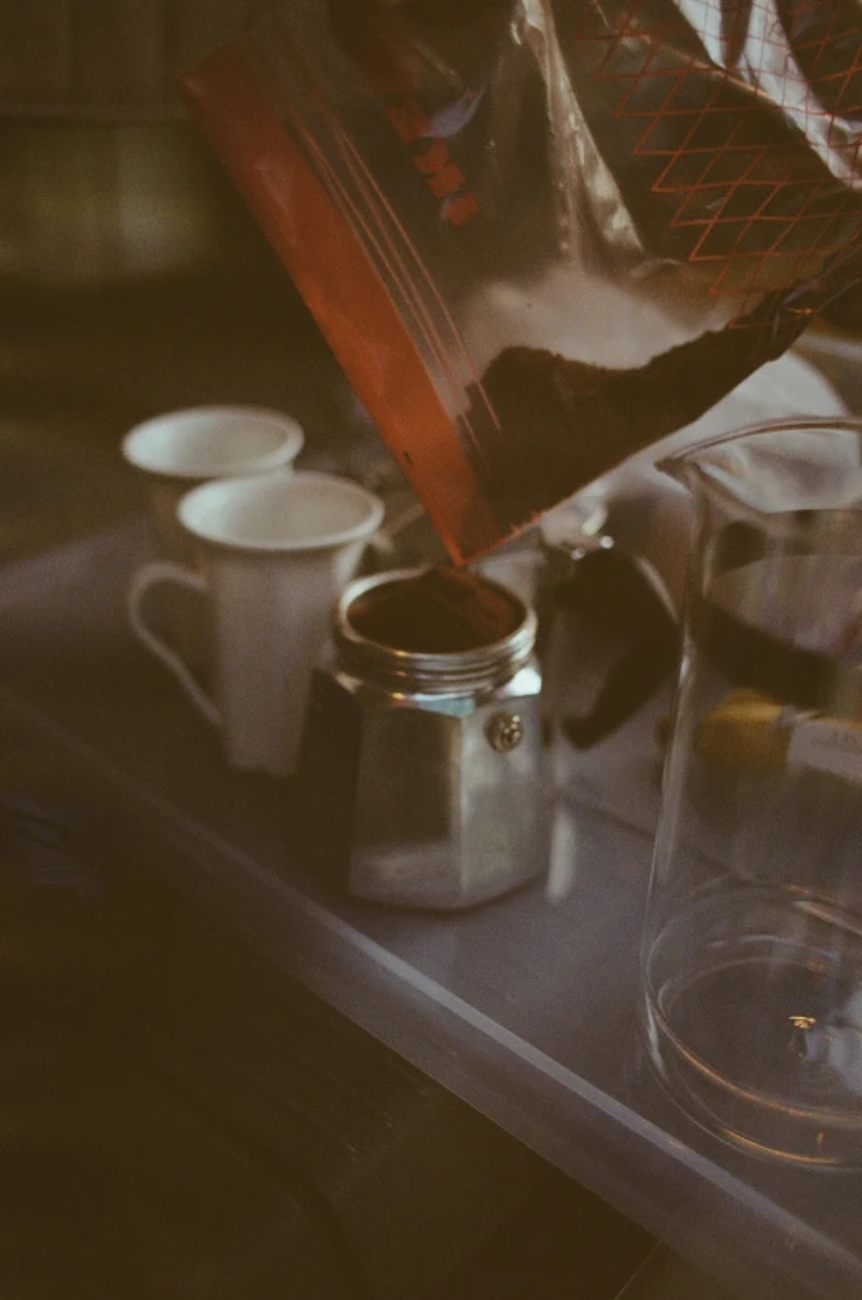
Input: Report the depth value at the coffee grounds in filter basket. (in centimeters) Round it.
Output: 65cm
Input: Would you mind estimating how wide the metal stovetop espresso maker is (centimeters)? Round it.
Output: 7cm
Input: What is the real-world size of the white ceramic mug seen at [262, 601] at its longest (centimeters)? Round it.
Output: 10cm
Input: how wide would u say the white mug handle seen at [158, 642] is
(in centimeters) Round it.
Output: 3cm
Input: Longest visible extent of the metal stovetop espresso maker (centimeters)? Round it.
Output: 11cm
